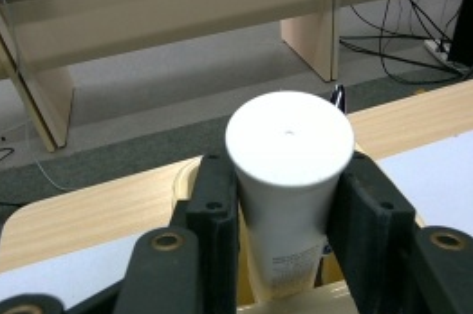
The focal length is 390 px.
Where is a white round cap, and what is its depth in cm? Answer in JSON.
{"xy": [289, 138], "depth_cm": 8.9}
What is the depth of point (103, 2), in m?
1.38
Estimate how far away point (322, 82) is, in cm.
184.8
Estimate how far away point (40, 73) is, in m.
1.65
